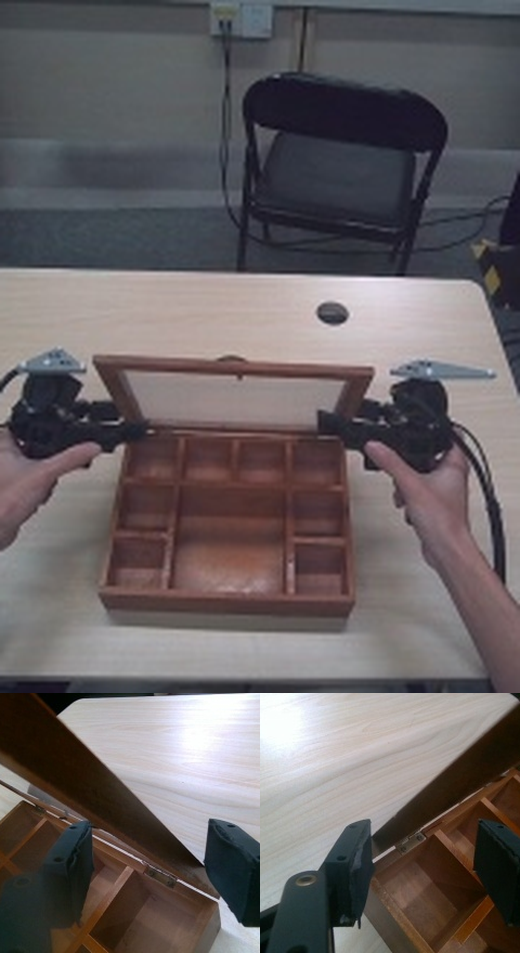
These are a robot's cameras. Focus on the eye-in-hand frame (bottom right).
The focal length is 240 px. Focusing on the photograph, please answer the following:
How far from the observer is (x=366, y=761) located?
0.905ft

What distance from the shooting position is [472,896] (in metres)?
0.171

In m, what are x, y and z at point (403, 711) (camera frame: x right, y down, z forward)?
(0.021, -0.168, 0.354)

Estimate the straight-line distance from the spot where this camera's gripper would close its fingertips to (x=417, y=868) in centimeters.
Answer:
10.3

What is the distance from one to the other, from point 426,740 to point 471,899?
0.232 m

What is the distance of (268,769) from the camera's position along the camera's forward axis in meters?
0.238

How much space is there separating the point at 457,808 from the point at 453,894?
0.233 feet

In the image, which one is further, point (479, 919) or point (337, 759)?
point (337, 759)

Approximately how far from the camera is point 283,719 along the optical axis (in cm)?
28.3

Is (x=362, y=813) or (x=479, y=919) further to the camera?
(x=362, y=813)

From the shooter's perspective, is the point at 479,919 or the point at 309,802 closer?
the point at 479,919

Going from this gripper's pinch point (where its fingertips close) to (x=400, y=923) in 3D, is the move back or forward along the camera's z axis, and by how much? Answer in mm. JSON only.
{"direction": "forward", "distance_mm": 20}

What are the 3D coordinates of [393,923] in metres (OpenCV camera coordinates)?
(0.002, 0.059, 0.138)

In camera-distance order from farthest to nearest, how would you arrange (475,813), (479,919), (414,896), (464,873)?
(475,813) > (414,896) > (464,873) > (479,919)

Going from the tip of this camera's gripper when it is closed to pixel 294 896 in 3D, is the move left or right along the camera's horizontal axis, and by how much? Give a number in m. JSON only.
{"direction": "left", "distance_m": 0.039}

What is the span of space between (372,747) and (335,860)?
9.61 inches

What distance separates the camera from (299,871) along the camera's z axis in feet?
0.621

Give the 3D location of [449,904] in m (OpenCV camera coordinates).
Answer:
(0.050, 0.070, 0.197)

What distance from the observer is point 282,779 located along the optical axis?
235 mm

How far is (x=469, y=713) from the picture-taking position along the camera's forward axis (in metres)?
0.403

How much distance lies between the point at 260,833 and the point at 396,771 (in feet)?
0.509

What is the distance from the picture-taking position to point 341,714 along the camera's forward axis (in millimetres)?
316

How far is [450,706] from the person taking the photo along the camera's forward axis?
1.307 feet

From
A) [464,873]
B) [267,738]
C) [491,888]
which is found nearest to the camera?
[491,888]

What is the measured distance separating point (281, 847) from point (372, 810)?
0.089m

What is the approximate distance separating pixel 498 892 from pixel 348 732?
0.274m

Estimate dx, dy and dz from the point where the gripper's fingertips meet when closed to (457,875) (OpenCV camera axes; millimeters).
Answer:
(36, 32, 63)
